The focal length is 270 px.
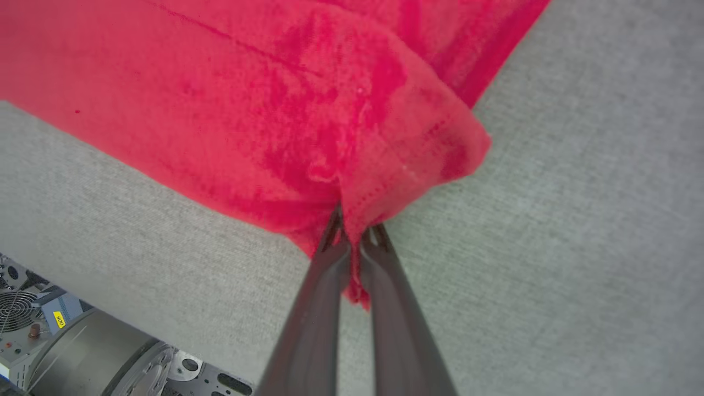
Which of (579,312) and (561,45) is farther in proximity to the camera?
(579,312)

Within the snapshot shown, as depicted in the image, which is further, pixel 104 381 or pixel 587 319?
pixel 104 381

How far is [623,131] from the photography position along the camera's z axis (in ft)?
0.277

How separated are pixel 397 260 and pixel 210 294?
10.0 cm

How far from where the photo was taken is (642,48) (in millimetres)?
78

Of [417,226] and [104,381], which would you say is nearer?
[417,226]

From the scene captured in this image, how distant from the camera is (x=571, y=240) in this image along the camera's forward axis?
9.6 cm

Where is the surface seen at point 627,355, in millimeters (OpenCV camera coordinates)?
(118, 68, 106)

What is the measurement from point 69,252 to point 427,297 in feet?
0.605

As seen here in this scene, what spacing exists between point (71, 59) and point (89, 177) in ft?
0.162

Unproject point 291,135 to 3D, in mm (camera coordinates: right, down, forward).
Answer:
(-21, -22, 96)

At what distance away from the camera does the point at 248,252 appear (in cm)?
11.5

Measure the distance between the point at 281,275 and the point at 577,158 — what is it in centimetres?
12.0

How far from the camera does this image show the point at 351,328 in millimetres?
120

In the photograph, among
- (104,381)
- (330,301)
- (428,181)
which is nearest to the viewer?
(330,301)

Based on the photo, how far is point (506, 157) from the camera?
0.091 meters

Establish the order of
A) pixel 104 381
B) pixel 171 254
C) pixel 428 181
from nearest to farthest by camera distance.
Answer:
pixel 428 181
pixel 171 254
pixel 104 381

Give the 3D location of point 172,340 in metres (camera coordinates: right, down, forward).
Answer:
(-0.103, 0.084, 0.152)

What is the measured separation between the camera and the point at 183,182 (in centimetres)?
10.8

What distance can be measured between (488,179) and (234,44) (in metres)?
0.099

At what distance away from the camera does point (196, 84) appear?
9.6 centimetres

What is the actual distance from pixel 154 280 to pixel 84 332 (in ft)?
0.937

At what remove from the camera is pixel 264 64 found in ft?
0.299
